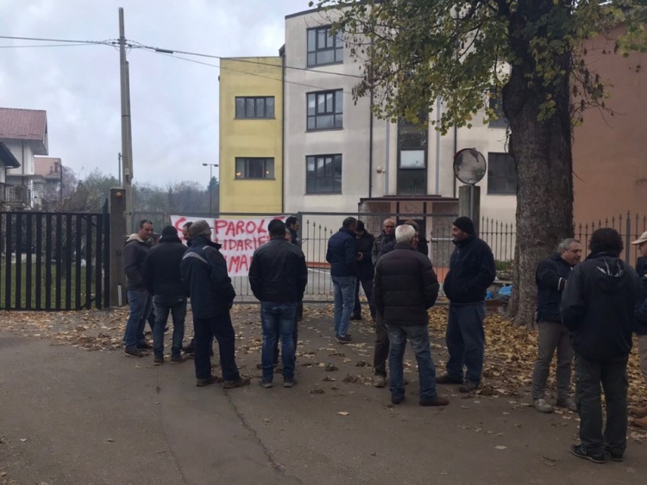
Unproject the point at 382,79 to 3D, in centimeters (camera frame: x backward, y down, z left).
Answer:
(-1249, -336, -122)

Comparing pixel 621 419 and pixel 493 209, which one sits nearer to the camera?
pixel 621 419

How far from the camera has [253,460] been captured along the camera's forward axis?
16.1 feet

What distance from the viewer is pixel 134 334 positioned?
8.57 metres

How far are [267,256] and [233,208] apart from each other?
27996 millimetres

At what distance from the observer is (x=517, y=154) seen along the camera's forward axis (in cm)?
1047

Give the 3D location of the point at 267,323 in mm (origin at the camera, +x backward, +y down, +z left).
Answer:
(-6961, 932, 639)

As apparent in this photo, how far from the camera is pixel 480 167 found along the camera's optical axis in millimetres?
9500

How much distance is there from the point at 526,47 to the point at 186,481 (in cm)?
866

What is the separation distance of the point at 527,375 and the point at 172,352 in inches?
184

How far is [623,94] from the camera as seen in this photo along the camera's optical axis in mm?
17031

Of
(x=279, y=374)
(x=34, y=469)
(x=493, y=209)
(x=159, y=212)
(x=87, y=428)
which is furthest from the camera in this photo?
(x=493, y=209)

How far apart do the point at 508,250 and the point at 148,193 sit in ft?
207

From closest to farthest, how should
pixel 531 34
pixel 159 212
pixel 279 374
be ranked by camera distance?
pixel 279 374, pixel 531 34, pixel 159 212

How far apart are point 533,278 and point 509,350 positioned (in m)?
1.66

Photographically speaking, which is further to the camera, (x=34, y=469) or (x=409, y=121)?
(x=409, y=121)

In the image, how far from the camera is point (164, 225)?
40.9 ft

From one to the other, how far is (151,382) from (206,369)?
717mm

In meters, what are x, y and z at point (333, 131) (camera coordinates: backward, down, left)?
(-31.70, -5.82, -0.52)

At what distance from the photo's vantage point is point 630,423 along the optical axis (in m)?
5.86

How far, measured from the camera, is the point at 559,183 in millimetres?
10102

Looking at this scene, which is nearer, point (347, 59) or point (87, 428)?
point (87, 428)

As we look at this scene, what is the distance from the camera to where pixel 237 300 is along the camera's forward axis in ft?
44.7
